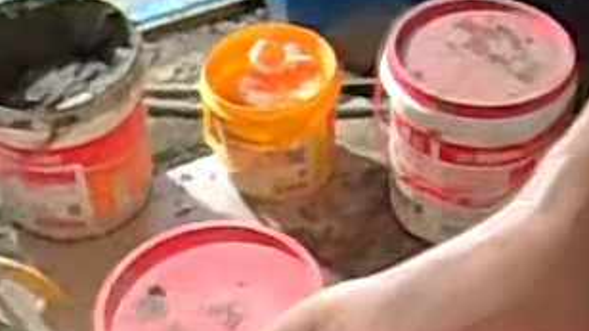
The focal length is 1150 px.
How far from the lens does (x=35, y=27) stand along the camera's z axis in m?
2.05

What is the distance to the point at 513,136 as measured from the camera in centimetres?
181.5

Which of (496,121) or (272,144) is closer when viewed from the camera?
(496,121)

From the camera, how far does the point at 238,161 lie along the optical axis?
79.91 inches

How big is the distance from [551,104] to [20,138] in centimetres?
84.5

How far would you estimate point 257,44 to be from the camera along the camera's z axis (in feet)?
6.67

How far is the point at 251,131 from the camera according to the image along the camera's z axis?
2005mm

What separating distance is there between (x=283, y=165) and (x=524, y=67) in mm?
465

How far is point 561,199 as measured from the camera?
0.29 m

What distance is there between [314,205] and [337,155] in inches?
3.98

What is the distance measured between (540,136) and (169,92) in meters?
0.79

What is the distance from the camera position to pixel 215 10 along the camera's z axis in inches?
96.40

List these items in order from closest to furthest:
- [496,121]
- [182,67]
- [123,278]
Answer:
[123,278] < [496,121] < [182,67]

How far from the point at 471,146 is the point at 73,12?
746 millimetres

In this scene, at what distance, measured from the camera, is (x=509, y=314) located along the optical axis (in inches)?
9.88

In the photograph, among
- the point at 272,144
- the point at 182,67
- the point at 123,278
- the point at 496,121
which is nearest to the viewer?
the point at 123,278

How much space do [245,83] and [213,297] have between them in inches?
21.89

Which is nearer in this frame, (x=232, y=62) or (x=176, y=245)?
(x=176, y=245)

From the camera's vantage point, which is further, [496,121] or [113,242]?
[113,242]

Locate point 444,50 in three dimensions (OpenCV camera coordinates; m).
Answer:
(0.245, -0.187, 1.879)

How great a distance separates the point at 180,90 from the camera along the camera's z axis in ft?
7.51

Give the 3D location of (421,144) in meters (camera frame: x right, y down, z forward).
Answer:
(0.203, -0.034, 1.834)

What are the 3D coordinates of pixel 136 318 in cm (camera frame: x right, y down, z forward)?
(-20.7, 20.1, 152.3)
